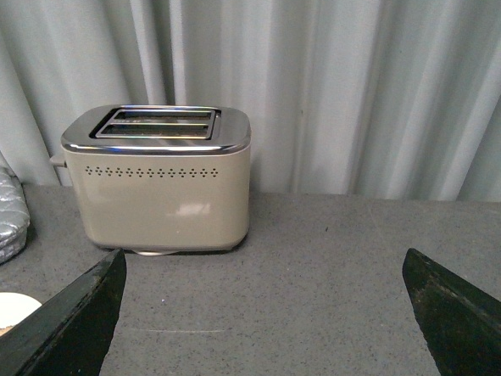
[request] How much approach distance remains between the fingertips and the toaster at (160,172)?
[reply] ~11.8 in
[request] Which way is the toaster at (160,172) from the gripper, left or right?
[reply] Left
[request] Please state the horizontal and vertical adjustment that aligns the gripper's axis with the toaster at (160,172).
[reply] 3.8 in to the left and 5.3 in down
